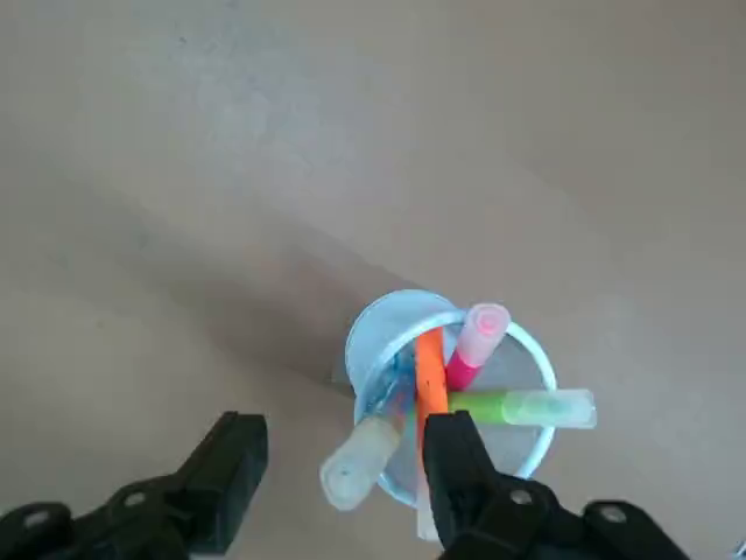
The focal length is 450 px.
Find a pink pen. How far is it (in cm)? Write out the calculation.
Pixel: (487, 320)
Opposite edges: (459, 340), (489, 354)
Size in the image = √((489 - 459)² + (354 - 340)²) = 33 px
Physical size ≈ 1.3 cm
Depth = focal length · physical size / size in the image = 450 · 1.3 / 33 = 17.7 cm
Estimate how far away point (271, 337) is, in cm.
26.5
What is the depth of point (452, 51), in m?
0.260
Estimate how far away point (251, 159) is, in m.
0.251
